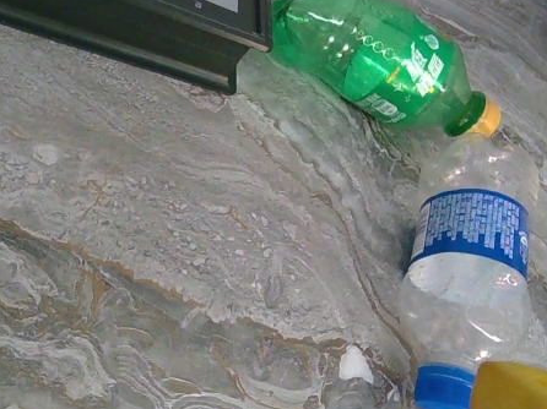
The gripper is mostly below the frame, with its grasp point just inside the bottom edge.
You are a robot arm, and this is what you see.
Q1. How far must I translate sideways so my jaws align with the blue-capped bottle near [470, 260]? Roughly is fine.
A1. Right 12 centimeters

Q2. How far should the end effector advance along its axis to be level with the green bottle near [368, 45]? Roughly is fine.
A2. Approximately 21 centimeters

Q3. The blue-capped bottle near [470, 260] — how far ahead of the fingertips along the approach axis? Roughly is fine.
A3. Approximately 13 centimeters

Q4. In the wrist camera image, what side-to-side and up-down translation aligns the tool tip with the green bottle near [368, 45]? Roughly is fine.
A4. Right 8 centimeters / up 4 centimeters

